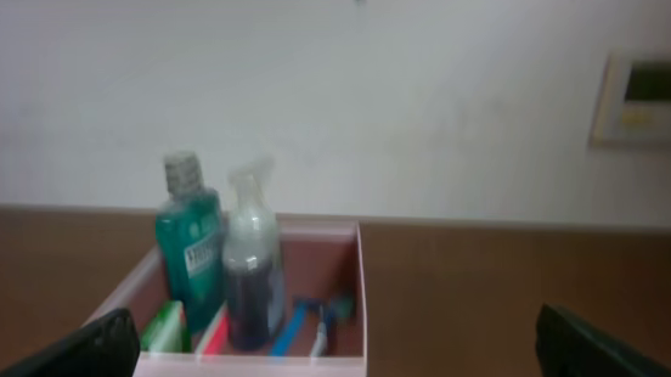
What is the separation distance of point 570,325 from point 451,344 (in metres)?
0.329

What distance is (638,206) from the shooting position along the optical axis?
617mm

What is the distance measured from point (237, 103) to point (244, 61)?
0.065 m

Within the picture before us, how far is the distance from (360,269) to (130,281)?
0.194 m

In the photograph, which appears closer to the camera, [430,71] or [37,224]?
[430,71]

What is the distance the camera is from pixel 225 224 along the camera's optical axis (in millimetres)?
381

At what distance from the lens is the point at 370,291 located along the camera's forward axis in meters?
0.462

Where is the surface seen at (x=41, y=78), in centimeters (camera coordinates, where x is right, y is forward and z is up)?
(-46.6, 60.8, 17.4)

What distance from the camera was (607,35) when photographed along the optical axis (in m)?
0.533

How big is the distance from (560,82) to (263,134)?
440 mm

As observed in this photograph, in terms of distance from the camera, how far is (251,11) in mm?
553

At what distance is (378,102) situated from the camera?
1.926ft

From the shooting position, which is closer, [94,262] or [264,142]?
[94,262]

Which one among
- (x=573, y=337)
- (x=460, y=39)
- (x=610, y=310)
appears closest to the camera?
(x=573, y=337)

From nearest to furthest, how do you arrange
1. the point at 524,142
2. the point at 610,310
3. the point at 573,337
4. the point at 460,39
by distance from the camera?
the point at 573,337 → the point at 610,310 → the point at 460,39 → the point at 524,142

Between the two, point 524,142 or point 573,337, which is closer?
point 573,337

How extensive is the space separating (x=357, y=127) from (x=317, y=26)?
156 millimetres

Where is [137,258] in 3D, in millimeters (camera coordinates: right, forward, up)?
(-265, 521, -94)

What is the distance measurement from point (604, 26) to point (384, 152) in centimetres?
33.8

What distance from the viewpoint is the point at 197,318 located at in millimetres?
377

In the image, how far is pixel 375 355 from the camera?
0.368 m

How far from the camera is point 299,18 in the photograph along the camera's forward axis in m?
0.552

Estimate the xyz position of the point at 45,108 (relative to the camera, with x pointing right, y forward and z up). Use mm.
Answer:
(-472, 625, 130)
